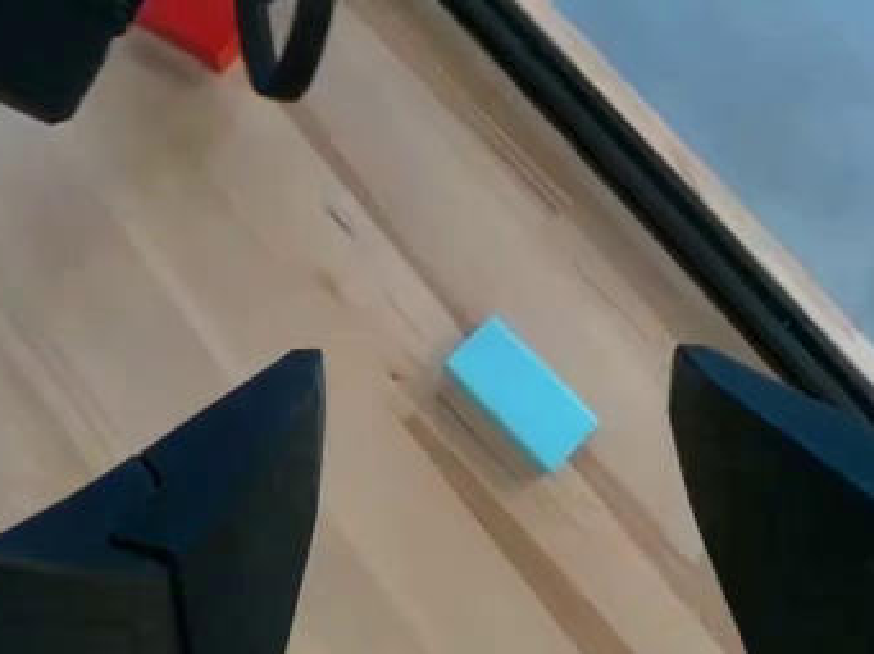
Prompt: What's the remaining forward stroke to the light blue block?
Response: approximately 20 cm

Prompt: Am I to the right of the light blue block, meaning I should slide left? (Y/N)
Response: N

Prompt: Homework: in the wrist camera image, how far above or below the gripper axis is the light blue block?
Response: down by 12 cm

